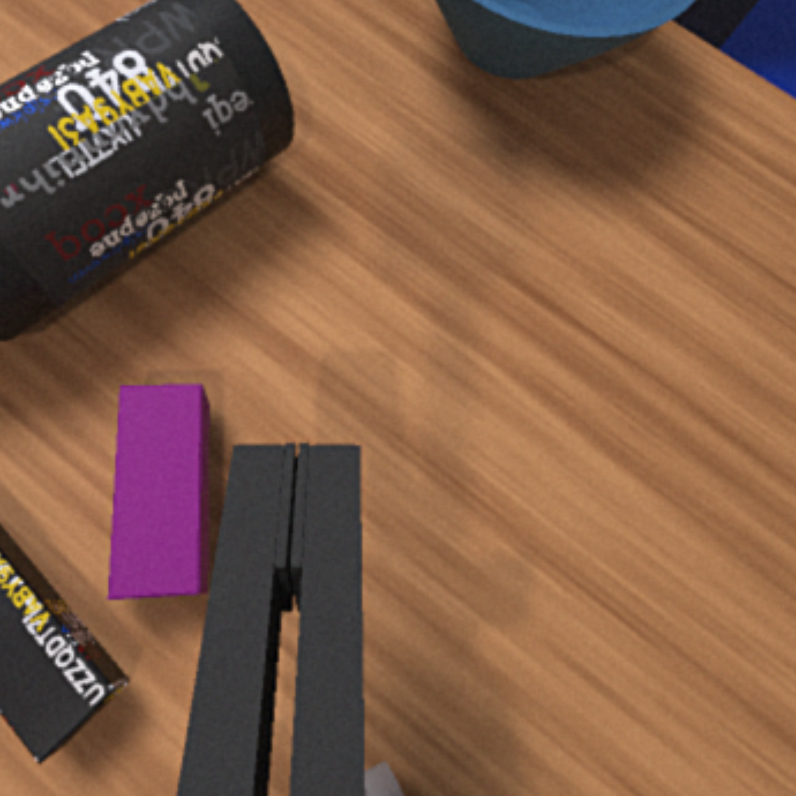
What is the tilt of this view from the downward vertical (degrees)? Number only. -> 20
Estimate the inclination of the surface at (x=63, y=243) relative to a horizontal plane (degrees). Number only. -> 65
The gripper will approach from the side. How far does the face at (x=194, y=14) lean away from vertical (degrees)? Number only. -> 88
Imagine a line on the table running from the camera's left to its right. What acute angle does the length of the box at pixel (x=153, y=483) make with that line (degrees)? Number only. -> 85
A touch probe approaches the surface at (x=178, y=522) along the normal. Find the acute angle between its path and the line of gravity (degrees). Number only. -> 0
